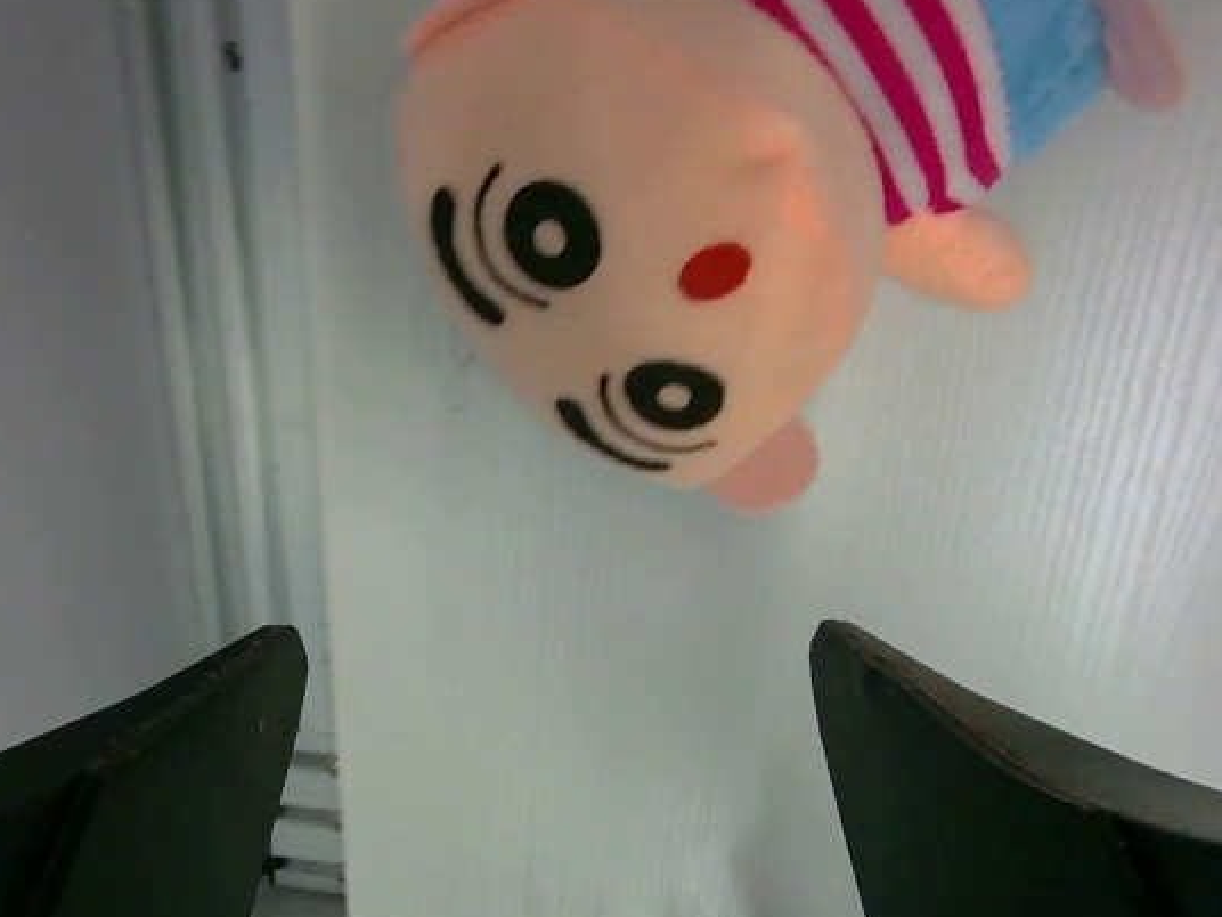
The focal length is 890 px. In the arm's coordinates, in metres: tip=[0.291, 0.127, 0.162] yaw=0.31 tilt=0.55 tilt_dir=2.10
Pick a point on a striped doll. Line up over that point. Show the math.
Striped doll: at (650, 236)
Spot straight below the gripper: (619, 442)
Error right in the picture ≈ 0.013 m
Error up in the picture ≈ 0.065 m
Picture right, in the arm's axes = (cos(yaw), sin(yaw)) = (cos(0.31), sin(0.31)) = (0.952, 0.305)
Picture up, in the arm's axes = (-sin(yaw), cos(yaw)) = (-0.305, 0.952)
Move = error right × picture right + error up × picture up = 0.013 × (0.952, 0.305) + 0.065 × (-0.305, 0.952) = (-0.007, 0.066) m
Target = tip + move = (0.291, 0.127) + (-0.007, 0.066) = (0.284, 0.193) m
Length of the move = √((-0.007)² + 0.066²) = 0.066 m
Lined up before moving (within 0.02 m)? 0.066 ≥ 0.02, so no
